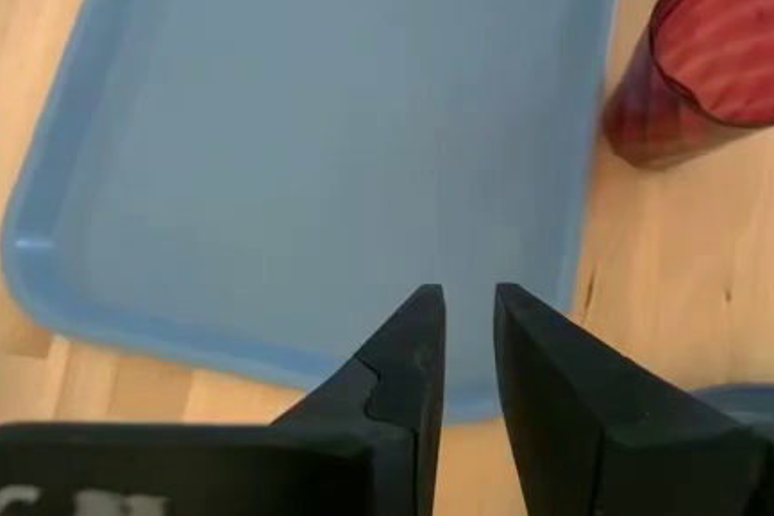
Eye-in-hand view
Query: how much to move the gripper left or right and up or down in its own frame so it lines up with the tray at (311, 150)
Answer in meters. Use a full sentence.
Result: The sideways and vertical offset from the gripper's axis to the tray at (311, 150) is 0.077 meters left and 0.037 meters down.
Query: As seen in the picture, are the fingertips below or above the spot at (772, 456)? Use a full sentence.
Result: In the picture, the fingertips are above the spot at (772, 456).
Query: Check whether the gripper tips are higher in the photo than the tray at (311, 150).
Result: No.
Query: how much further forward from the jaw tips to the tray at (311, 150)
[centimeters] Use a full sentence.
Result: The approach depth from the fingertips to the tray at (311, 150) is about 27.8 centimeters.
